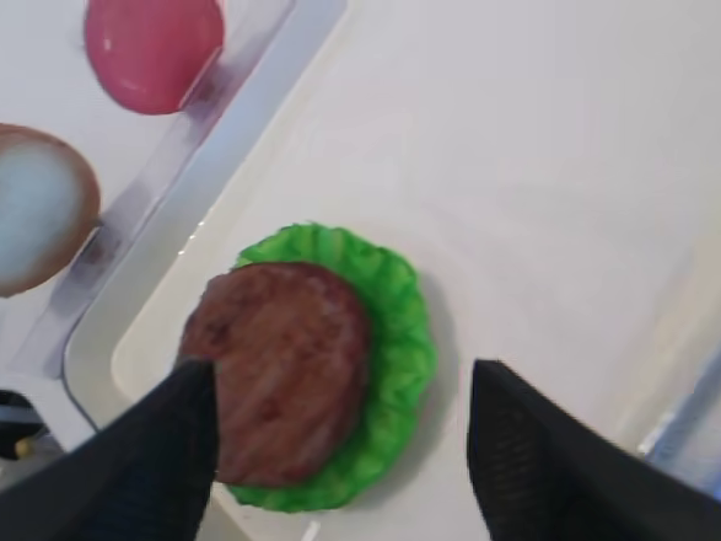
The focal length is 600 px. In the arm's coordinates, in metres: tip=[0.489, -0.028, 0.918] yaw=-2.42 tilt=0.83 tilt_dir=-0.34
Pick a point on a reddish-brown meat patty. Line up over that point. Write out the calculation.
Reddish-brown meat patty: at (284, 328)
Where the gripper would land: (496, 437)
Gap right in the image: about -0.065 m
Gap up in the image: about 0.038 m
Image right, in the arm's axes = (cos(yaw), sin(yaw)) = (cos(-2.42), sin(-2.42)) = (-0.751, -0.661)
Image up, in the arm's axes = (-sin(yaw), cos(yaw)) = (0.661, -0.751)
Move = gap right * image right + gap up * image up = -0.065 * (-0.751, -0.661) + 0.038 * (0.661, -0.751) = (0.074, 0.014) m
Target = tip + move = (0.489, -0.028) + (0.074, 0.014) = (0.563, -0.014) m
Distance to move = sqrt(0.074^2 + 0.014^2) = 0.075 m
Lined up to begin with (within 0.02 m)? 0.075 >= 0.02, so no
